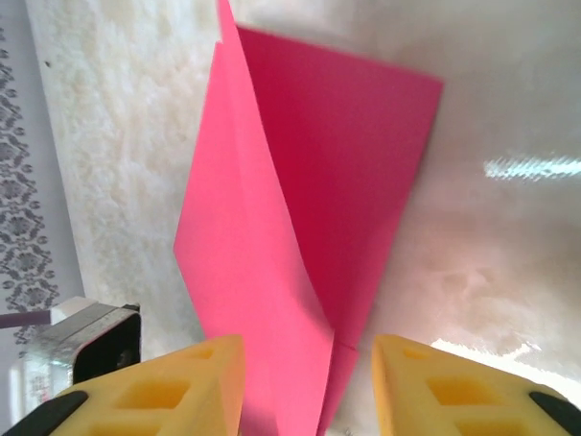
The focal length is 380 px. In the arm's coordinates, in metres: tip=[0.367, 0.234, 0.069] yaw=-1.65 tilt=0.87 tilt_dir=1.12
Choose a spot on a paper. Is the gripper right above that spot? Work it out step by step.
Paper: pixel (357, 138)
Spot straight below the gripper: (430, 291)
Offset right in the picture ≈ -0.028 m
Offset up in the picture ≈ 0.052 m
Picture right, in the arm's axes = (cos(yaw), sin(yaw)) = (cos(-1.65), sin(-1.65)) = (-0.079, -0.997)
Picture up, in the arm's axes = (-sin(yaw), cos(yaw)) = (0.997, -0.079)
Move = offset right · picture right + offset up · picture up = -0.028 · (-0.079, -0.997) + 0.052 · (0.997, -0.079) = (0.054, 0.024) m
Target = tip + move = (0.367, 0.234) + (0.054, 0.024) = (0.421, 0.258) m
Distance to move = √(0.054² + 0.024²) = 0.059 m
Lined up (within 0.02 m)? 0.059 ≥ 0.02, so no
